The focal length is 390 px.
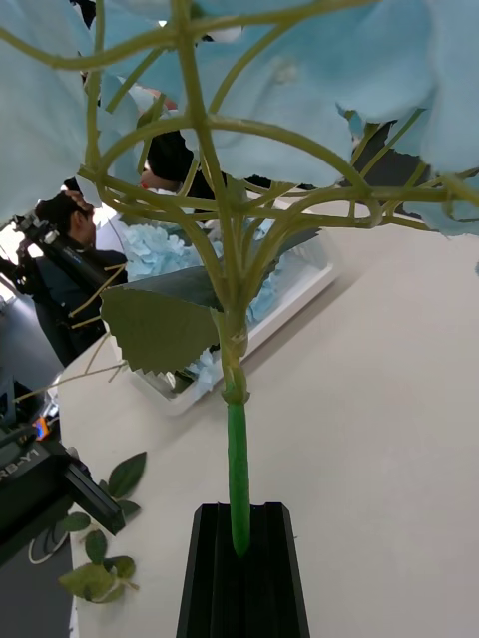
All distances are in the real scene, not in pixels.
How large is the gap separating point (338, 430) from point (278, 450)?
79mm

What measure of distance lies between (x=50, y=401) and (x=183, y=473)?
5.804 feet

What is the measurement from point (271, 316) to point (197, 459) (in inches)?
9.19

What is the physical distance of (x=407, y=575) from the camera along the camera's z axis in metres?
0.337

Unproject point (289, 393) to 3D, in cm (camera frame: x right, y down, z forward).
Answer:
(7.6, 10.0, 53.8)

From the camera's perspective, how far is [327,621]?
345 mm

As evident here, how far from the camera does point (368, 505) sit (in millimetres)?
391

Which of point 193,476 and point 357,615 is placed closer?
point 357,615

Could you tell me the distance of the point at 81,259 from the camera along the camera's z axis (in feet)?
3.508

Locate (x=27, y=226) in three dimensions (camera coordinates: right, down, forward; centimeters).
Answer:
(-54.8, -24.8, 103.1)

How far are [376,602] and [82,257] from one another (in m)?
1.009

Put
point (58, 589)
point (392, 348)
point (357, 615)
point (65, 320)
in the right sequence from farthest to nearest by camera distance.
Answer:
point (58, 589)
point (65, 320)
point (392, 348)
point (357, 615)

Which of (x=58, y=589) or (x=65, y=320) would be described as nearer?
(x=65, y=320)

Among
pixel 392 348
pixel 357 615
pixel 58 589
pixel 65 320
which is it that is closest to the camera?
pixel 357 615

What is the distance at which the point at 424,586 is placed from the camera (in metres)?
0.326

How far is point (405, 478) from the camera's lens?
0.389 m

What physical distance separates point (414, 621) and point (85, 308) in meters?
1.011

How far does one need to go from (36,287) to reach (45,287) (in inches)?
0.96

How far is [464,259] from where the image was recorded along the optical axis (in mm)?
530

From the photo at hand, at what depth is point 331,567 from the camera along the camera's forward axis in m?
0.371

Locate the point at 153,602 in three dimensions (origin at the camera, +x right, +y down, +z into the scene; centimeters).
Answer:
(-9.2, 32.1, 44.0)

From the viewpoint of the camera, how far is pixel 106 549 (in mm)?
520

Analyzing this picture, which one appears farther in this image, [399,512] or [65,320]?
[65,320]
